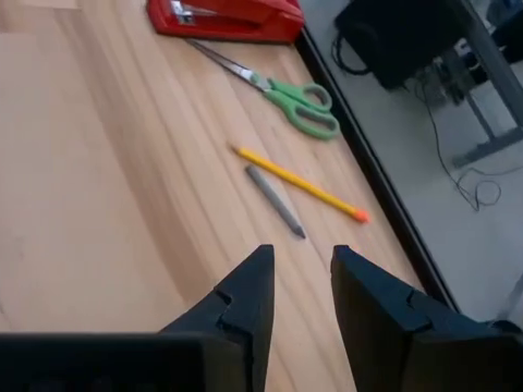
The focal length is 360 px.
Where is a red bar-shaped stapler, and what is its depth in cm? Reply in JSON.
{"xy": [247, 21], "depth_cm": 39.1}
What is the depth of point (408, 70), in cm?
217.2
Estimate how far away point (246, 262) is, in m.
0.090
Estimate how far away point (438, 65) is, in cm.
267.8
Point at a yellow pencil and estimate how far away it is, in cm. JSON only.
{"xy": [359, 213], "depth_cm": 40.0}
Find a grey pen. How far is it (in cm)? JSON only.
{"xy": [255, 174], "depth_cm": 33.9}
